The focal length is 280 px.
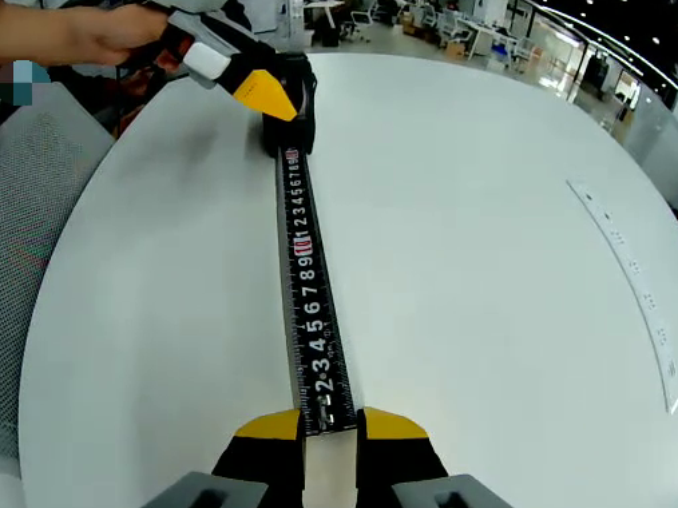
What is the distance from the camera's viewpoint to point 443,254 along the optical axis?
0.176m

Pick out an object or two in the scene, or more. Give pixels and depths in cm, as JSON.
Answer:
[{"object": "case", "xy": [300, 138], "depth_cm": 21.9}, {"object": "blade", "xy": [306, 290], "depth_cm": 14.3}]

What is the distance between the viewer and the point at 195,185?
20.9cm

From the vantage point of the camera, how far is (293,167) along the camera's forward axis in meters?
0.205

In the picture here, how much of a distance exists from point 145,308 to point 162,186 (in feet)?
0.393

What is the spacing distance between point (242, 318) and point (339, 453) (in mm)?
86

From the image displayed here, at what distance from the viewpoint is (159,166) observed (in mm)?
229

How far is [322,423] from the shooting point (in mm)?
101

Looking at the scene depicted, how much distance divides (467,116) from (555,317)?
274 millimetres

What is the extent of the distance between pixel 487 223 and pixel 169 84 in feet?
1.905

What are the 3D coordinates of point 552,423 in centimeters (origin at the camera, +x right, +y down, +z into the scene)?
(13.0, 9.8, 11.0)

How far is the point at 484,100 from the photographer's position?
0.366m

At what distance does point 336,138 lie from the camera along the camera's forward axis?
0.824 ft

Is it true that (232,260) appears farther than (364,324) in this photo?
Yes

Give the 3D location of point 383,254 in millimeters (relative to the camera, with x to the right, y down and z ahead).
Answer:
(27, 0, 174)

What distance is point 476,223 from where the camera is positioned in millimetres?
195

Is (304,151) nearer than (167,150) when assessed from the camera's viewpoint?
Yes

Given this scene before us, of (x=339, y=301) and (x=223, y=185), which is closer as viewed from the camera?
(x=339, y=301)
